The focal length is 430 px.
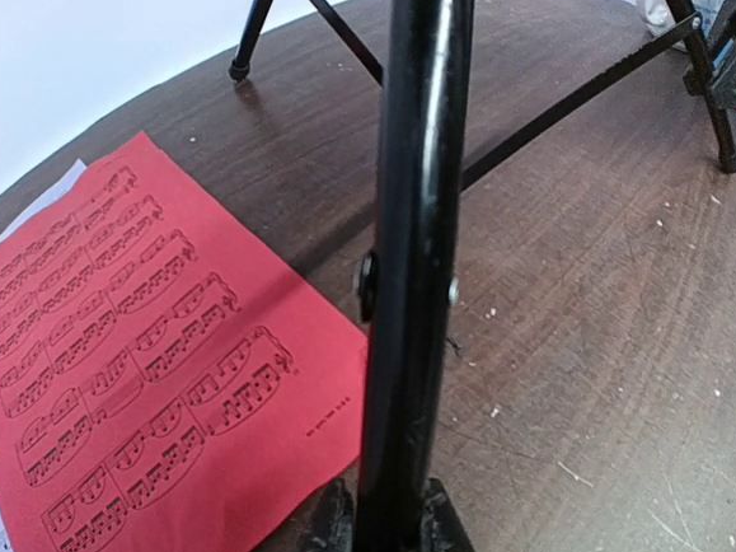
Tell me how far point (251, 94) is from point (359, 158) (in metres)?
0.136

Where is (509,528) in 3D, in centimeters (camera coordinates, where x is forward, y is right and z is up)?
(13.8, 5.3, -9.6)

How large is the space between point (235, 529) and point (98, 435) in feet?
0.275

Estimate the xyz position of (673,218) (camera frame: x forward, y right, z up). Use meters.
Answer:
(0.219, 0.190, 0.036)

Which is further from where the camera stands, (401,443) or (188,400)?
(188,400)

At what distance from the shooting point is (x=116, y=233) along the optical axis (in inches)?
9.60

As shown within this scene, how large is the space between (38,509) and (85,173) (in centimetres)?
25.2

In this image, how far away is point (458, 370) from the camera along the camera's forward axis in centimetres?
17.9

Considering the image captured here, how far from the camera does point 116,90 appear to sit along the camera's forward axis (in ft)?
1.172

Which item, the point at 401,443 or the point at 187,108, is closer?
the point at 401,443

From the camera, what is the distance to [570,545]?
130mm

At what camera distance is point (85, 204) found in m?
0.267

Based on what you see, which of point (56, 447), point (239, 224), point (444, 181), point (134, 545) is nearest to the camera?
point (444, 181)

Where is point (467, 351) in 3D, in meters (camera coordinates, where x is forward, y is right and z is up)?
(0.184, 0.044, -0.033)

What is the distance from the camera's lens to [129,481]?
15.6cm

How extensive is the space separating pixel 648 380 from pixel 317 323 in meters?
0.159

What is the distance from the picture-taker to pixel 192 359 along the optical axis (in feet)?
0.621

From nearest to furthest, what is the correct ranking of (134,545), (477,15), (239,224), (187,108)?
(134,545) < (239,224) < (187,108) < (477,15)

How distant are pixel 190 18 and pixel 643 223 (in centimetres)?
44.9

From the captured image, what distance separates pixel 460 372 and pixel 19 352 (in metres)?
0.251

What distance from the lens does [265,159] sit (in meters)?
0.273

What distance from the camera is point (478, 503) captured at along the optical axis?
14.6 cm

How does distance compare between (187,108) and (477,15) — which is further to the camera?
(477,15)
